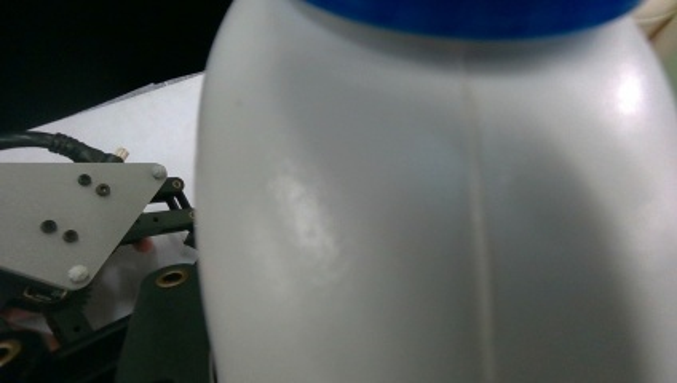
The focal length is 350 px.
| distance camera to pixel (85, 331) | 0.162 meters |
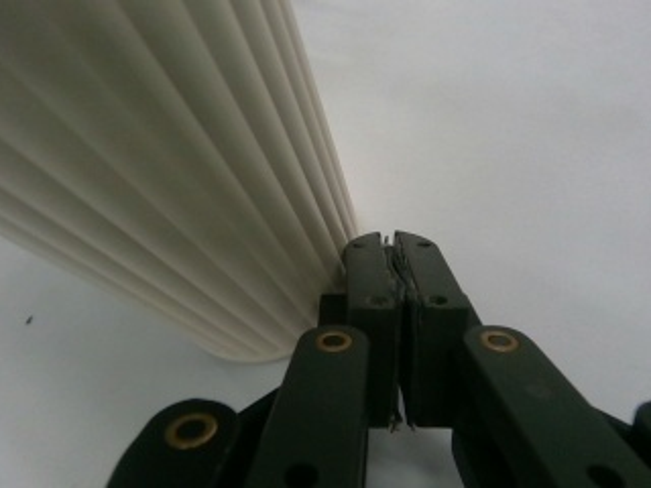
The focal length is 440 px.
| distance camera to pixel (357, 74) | 0.152 meters |
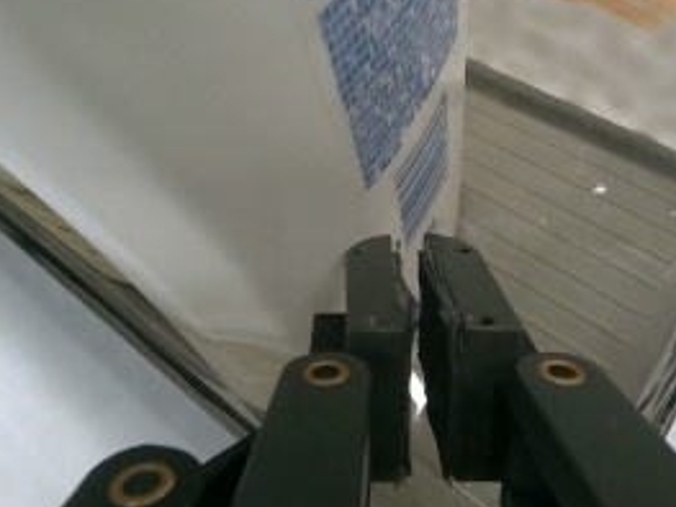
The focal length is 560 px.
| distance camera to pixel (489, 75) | 0.207 meters |
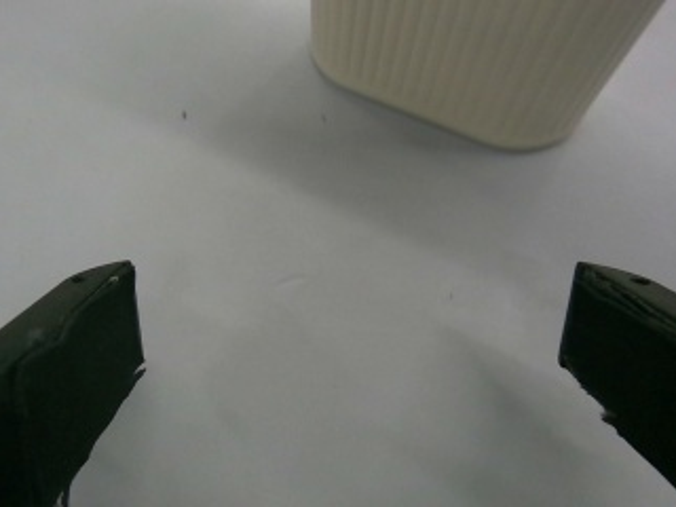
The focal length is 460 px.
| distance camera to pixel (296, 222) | 0.136 meters |
